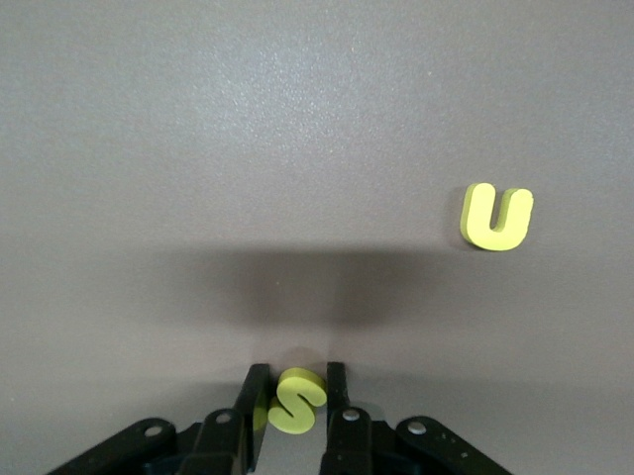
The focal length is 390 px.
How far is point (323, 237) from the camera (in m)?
0.148
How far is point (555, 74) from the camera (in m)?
0.140
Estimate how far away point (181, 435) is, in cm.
11.5
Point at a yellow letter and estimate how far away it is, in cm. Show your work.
Pixel: (300, 386)
Opposite edges: (287, 432), (309, 371)
Size in pixels = √((309 - 287)² + (432 - 371)²) = 65 px
True size ≈ 2.5 cm
Distance from the camera = focal length × true size / size in pixels = 390 × 2.5 / 65 = 15.0 cm
